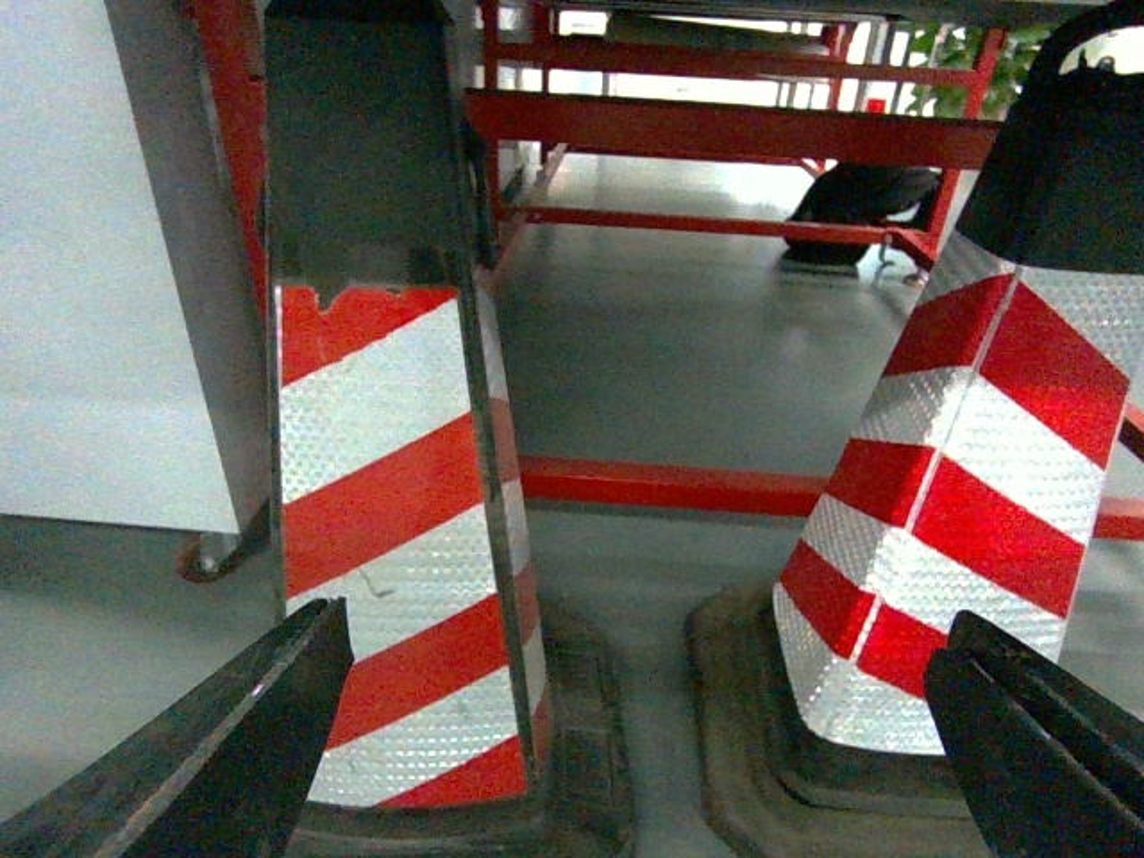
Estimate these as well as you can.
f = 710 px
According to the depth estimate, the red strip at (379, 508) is 433mm from the camera.
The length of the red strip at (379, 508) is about 135mm.
